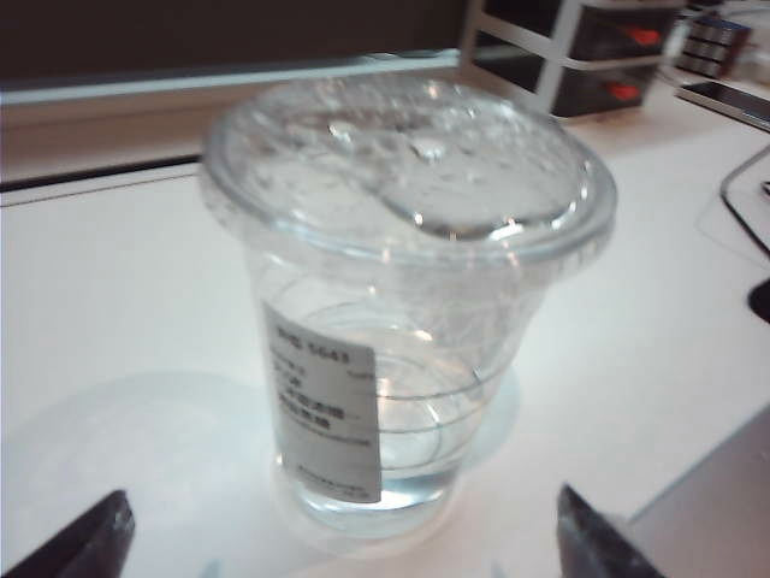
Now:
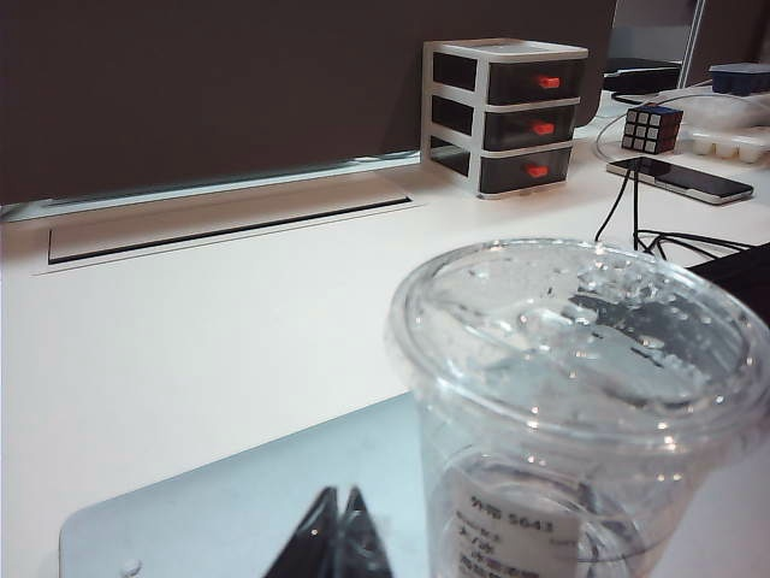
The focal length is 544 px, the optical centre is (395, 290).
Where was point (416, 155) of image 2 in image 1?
[448, 56]
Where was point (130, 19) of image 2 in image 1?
out of view
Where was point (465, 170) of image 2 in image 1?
[529, 83]
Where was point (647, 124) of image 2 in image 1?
[713, 41]
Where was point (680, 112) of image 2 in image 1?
[748, 30]
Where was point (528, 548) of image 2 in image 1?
moved
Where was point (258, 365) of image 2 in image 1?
hidden
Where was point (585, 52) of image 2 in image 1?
out of view
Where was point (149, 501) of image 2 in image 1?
out of view
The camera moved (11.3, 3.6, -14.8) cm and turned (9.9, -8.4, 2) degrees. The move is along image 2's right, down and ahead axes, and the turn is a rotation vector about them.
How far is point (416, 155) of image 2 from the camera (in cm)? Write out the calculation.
In image 1: (448, 56)
Lens distortion: small
Corrected for the turn = (448, 56) rotated by (-9.9, 8.4, -2) degrees = (519, 154)
Parallax in x = 519 - 416 = 103 px
Pixels from centre = 519 - 395 = 124 px
Depth = (focal length * move right - pixels from centre * move ahead) / parallax = (544 * 11.3 - 124 * (-14.8)) / 103 = (6147.2 - (-1835.2)) / 103 = 7982.4 / 103 = 77.5 cm
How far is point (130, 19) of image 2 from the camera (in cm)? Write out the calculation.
In image 1: out of view, so can't triangulate
Depth: about 54.2 cm
